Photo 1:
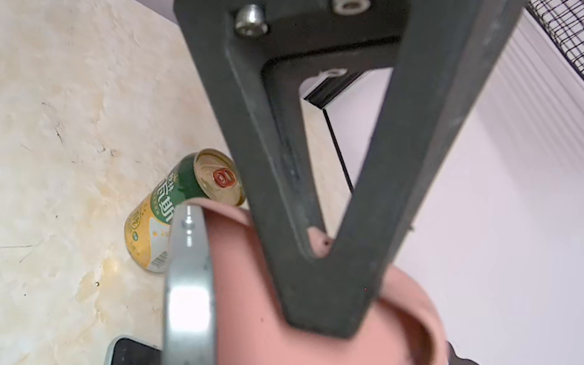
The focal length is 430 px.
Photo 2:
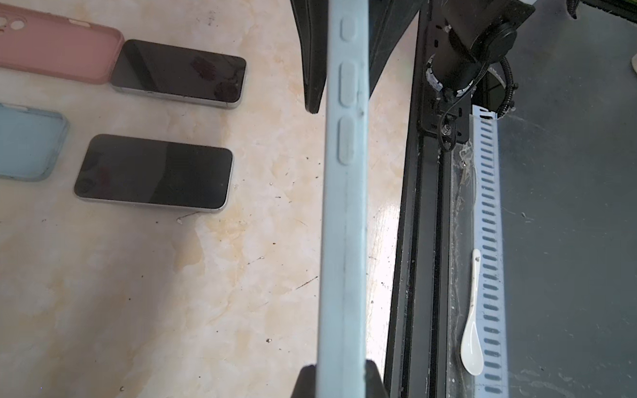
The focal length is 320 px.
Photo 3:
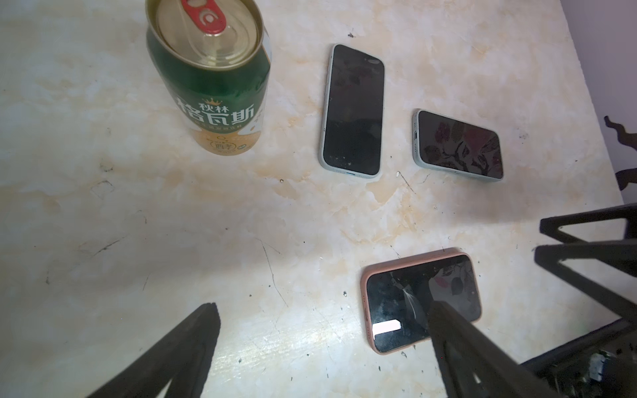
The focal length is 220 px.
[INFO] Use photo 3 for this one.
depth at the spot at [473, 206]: 30.6 centimeters
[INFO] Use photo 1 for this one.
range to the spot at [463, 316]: 67.7 centimeters
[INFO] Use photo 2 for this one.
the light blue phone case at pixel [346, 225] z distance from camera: 7.3 centimeters
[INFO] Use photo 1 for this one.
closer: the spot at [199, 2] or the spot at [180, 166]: the spot at [199, 2]
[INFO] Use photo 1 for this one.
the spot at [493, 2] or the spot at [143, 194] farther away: the spot at [143, 194]
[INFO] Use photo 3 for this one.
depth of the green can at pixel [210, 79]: 11.3 centimeters
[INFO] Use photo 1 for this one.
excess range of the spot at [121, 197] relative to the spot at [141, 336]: 5.6 centimeters
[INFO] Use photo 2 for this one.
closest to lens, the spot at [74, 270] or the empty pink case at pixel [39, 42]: the spot at [74, 270]
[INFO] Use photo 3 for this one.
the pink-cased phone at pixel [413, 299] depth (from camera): 24.1 centimeters
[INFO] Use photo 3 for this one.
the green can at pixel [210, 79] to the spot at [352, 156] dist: 16.2 centimeters
